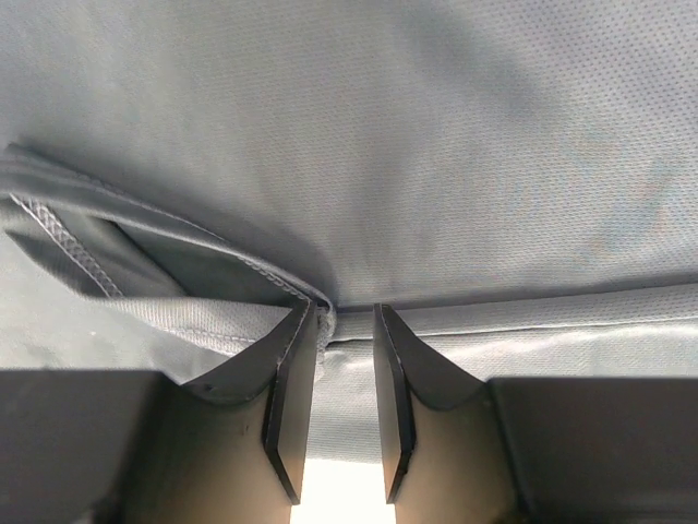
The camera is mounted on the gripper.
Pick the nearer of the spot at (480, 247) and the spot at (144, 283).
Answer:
the spot at (480, 247)
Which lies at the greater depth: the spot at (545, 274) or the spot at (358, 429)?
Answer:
the spot at (358, 429)
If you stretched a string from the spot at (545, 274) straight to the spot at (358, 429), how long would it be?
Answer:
4.6 inches
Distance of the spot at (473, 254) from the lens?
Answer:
5.6 inches
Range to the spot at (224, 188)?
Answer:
5.7 inches
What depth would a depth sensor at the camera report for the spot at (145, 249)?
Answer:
6.4 inches
